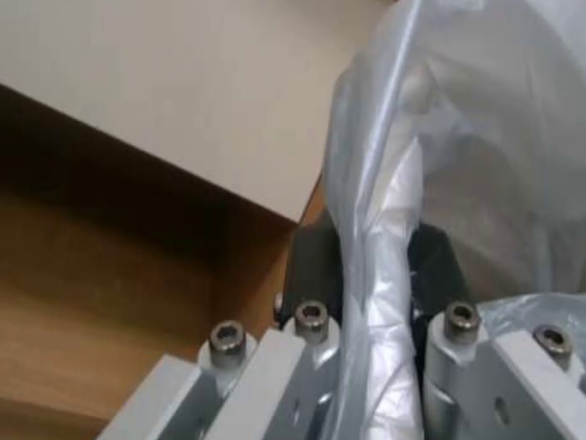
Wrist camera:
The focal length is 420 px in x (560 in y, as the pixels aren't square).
Q: what is distance between the bag at pixel (516, 122) and pixel (314, 17)
A: 138 mm.
Q: what is distance between pixel (340, 193) and pixel (305, 391)
A: 50 mm.
Q: what is distance between pixel (495, 411) and pixel (192, 81)
A: 219 mm.
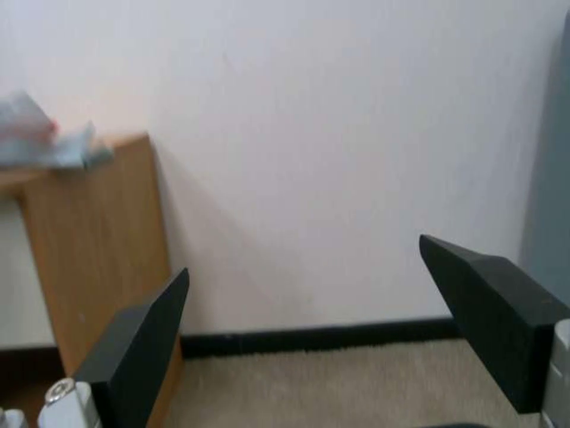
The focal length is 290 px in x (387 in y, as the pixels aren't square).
Q: what is distance between the bare wall at pixel (332, 149) and pixel (19, 236)
A: 516 mm.
Q: what is distance between pixel (247, 226) and pixel (219, 352)
A: 268 mm.
Q: what is distance between pixel (453, 183) and pixel (66, 352)
A: 730 mm.
